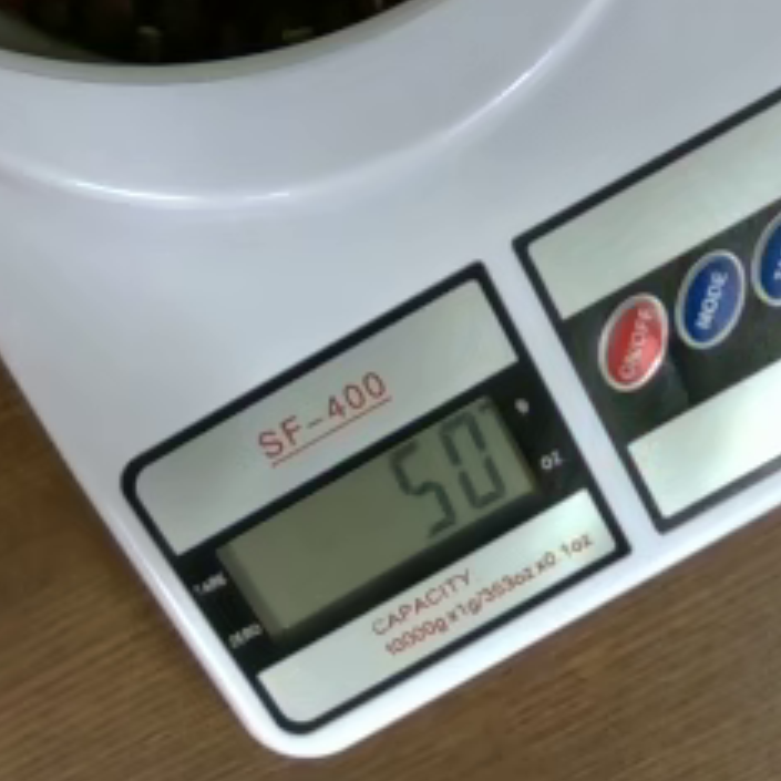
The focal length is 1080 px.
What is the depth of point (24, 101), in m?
0.147
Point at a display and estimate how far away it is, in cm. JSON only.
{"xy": [400, 553], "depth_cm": 18.3}
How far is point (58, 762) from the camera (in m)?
0.204
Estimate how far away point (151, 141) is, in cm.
15.1
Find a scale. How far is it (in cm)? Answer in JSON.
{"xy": [716, 370], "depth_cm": 18.1}
